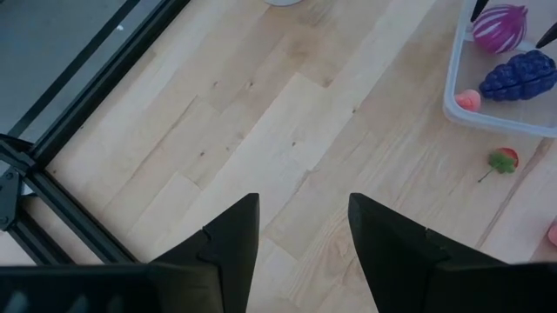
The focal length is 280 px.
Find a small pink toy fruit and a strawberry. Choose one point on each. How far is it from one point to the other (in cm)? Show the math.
Small pink toy fruit: at (468, 99), depth: about 30.4 cm
Strawberry: at (503, 156), depth: about 29.5 cm
Difference across the image: about 7.0 cm
Depth difference = 30.4 - 29.5 = 0.9 cm
Distance = sqrt(difference across the image^2 + depth difference^2) = sqrt(7.0^2 + 0.9^2) = 7.1 cm
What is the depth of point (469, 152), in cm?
31.8
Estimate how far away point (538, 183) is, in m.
0.301
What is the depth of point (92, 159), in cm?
37.9
